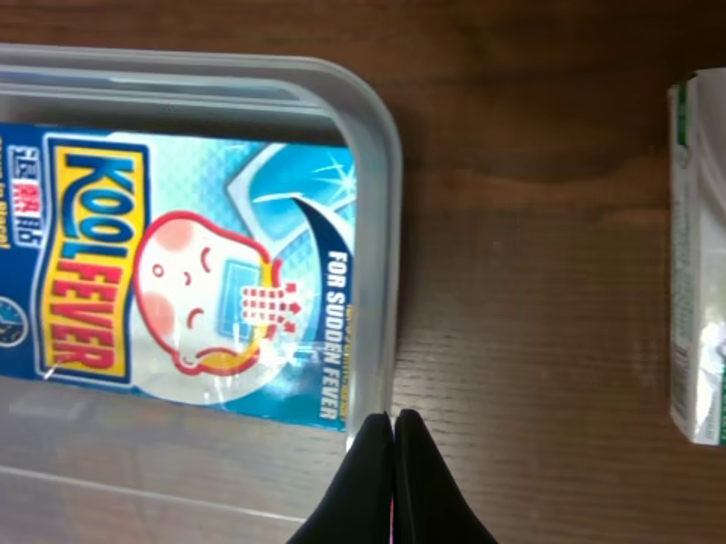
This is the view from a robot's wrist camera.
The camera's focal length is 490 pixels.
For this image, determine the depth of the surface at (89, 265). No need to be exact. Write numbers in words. twenty centimetres
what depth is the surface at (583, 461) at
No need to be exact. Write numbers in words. twenty centimetres
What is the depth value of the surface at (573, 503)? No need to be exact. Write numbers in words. twenty centimetres
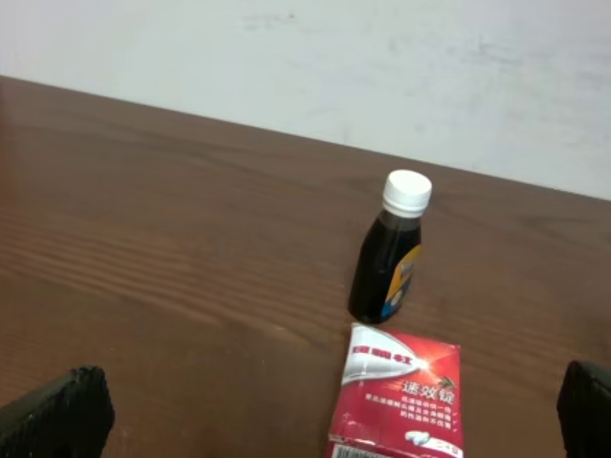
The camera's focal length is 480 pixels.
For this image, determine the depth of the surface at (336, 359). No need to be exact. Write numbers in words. thirty-two centimetres
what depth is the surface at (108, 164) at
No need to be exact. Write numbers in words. fifty centimetres
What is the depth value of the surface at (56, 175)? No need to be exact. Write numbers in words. forty-seven centimetres
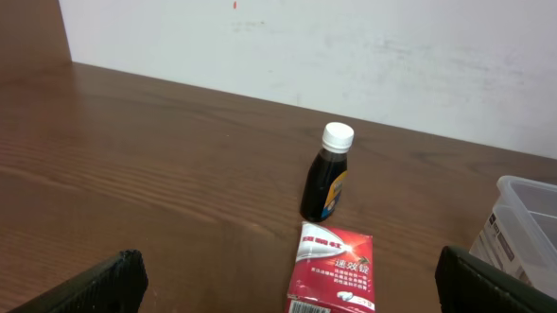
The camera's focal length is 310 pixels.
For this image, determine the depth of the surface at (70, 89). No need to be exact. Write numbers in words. fifty-five centimetres
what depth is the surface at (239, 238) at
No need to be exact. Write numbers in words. thirty-two centimetres
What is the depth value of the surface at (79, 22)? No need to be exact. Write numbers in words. sixty centimetres
